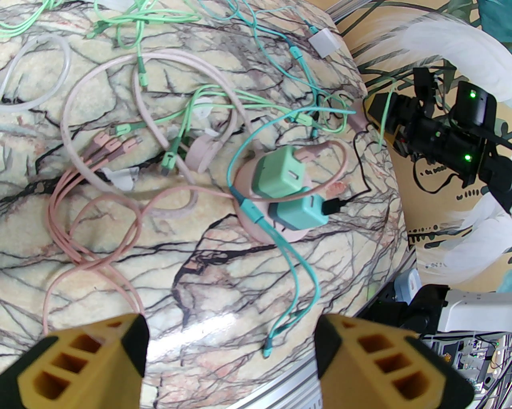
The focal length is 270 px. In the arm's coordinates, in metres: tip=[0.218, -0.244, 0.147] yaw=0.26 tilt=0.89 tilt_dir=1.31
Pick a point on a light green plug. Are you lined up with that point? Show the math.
Light green plug: at (279, 175)
Spot straight below the gripper: (134, 289)
Offset right in the picture ≈ 0.100 m
Offset up in the picture ≈ 0.095 m
Picture right, in the arm's axes = (cos(yaw), sin(yaw)) = (cos(0.26), sin(0.26)) = (0.966, 0.257)
Picture up, in the arm's axes = (-sin(yaw), cos(yaw)) = (-0.257, 0.966)
Move = offset right × picture right + offset up × picture up = 0.100 × (0.966, 0.257) + 0.095 × (-0.257, 0.966) = (0.072, 0.117) m
New position = tip + move = (0.218, -0.244) + (0.072, 0.117) = (0.290, -0.127) m
Length of the move = √(0.072² + 0.117²) = 0.137 m
Lined up (within 0.02 m)? 0.137 ≥ 0.02, so no
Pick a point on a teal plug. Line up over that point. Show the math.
Teal plug: at (298, 214)
Spot straight below the gripper: (134, 289)
Offset right in the picture ≈ 0.126 m
Offset up in the picture ≈ 0.065 m
Picture right, in the arm's axes = (cos(yaw), sin(yaw)) = (cos(0.26), sin(0.26)) = (0.966, 0.257)
Picture up, in the arm's axes = (-sin(yaw), cos(yaw)) = (-0.257, 0.966)
Move = offset right × picture right + offset up × picture up = 0.126 × (0.966, 0.257) + 0.065 × (-0.257, 0.966) = (0.105, 0.095) m
New position = tip + move = (0.218, -0.244) + (0.105, 0.095) = (0.323, -0.149) m
Length of the move = √(0.105² + 0.095²) = 0.142 m
Already lined up (within 0.02 m)? 0.142 ≥ 0.02, so no
